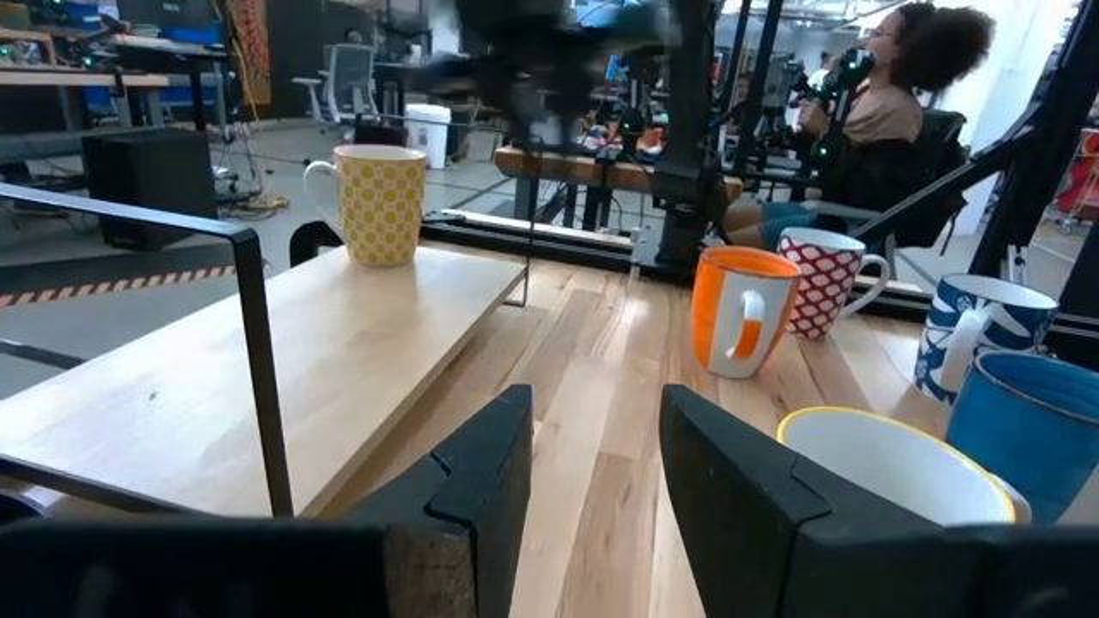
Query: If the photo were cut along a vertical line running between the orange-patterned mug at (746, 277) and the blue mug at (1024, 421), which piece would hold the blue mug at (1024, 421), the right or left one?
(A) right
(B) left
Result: A
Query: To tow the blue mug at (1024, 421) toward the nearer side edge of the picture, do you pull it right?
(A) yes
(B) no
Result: A
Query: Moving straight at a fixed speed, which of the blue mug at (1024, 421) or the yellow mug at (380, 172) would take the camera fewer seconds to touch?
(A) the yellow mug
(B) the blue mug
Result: B
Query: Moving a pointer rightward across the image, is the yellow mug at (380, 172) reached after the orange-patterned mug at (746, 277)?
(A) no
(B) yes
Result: A
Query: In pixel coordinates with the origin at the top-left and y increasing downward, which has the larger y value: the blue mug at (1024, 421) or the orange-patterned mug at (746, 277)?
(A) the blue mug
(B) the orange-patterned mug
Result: A
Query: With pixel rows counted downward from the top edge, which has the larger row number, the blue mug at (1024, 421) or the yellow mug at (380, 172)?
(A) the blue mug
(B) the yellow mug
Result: A
